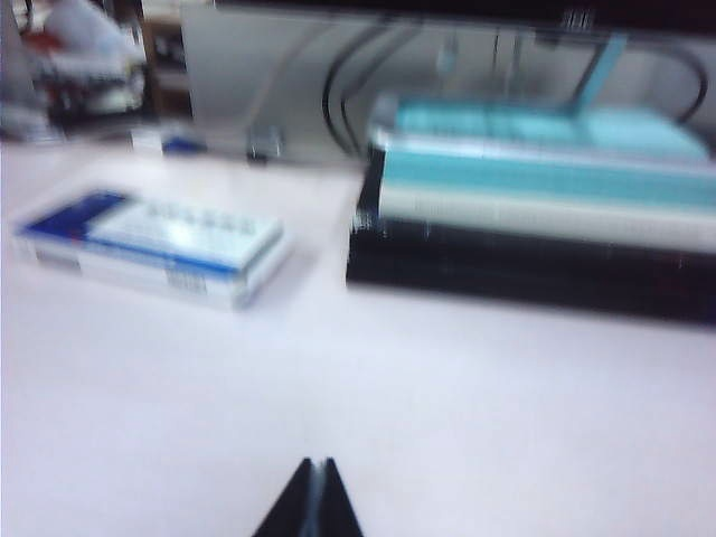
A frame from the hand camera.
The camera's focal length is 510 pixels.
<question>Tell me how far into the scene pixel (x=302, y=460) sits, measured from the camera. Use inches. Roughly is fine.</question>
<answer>10</answer>
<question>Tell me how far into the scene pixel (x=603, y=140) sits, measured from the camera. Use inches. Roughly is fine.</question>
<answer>16</answer>
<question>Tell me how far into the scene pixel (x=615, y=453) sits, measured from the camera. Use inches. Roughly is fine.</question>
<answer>11</answer>
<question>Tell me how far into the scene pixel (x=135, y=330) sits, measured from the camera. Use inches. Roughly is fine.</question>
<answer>13</answer>
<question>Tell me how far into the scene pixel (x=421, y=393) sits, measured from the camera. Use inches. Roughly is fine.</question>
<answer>12</answer>
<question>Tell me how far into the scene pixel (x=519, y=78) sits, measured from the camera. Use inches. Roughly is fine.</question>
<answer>20</answer>
